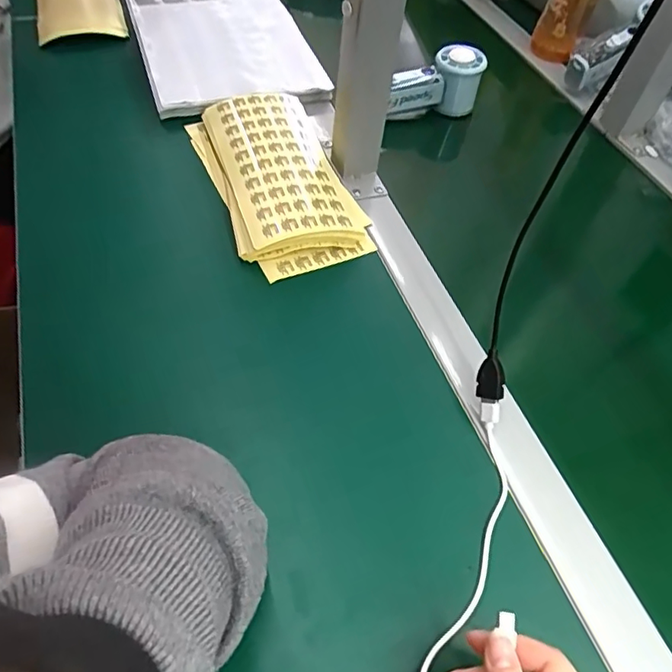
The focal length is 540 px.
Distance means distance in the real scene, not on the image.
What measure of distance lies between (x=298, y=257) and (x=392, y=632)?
11.75 inches

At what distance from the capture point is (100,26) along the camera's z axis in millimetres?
707

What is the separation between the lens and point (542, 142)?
0.750m

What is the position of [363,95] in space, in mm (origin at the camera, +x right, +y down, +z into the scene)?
(24, -214, 480)

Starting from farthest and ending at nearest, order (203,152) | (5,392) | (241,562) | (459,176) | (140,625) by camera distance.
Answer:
(459,176)
(5,392)
(203,152)
(241,562)
(140,625)

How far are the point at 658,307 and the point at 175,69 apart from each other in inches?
30.82

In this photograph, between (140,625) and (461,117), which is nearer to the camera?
(140,625)

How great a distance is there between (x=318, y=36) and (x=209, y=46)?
18.2 cm

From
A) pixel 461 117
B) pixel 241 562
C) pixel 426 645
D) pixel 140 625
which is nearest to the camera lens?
pixel 140 625

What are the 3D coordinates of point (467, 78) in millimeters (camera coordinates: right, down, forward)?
(147, -288, 603)

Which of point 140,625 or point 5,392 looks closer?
point 140,625

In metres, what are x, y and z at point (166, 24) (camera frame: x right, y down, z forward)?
(-0.235, -0.431, 0.748)

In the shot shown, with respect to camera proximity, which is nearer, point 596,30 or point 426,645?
point 426,645

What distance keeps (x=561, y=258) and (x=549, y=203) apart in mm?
92

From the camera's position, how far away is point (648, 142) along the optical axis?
0.627m

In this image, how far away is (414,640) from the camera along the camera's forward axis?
30.4cm

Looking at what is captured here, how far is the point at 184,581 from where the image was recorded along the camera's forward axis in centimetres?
17.9

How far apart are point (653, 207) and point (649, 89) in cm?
13.3

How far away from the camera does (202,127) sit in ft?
1.887

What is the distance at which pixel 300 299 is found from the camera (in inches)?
27.02

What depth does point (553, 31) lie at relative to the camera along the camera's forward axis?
27.18 inches

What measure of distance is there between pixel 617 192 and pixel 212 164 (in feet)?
1.702

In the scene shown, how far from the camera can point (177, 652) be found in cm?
15.3
